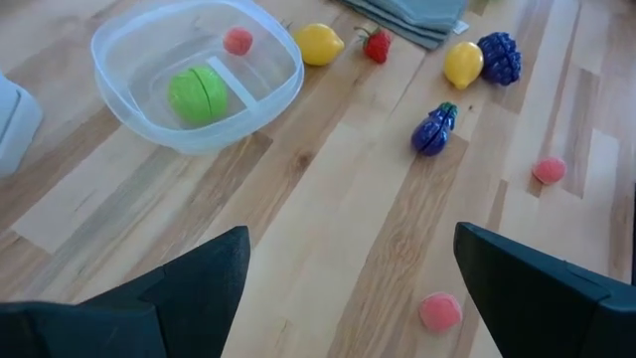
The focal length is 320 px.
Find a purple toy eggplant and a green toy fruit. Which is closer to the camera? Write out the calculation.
Purple toy eggplant: pixel (434, 130), depth ≈ 31.6 cm
Green toy fruit: pixel (197, 94), depth ≈ 28.3 cm
Depths: 28.3 < 31.6
Closer to the camera: green toy fruit
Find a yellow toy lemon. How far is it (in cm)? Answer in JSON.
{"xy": [464, 62], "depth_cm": 36.4}
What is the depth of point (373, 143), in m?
0.34
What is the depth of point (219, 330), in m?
0.08
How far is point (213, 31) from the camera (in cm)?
36.5
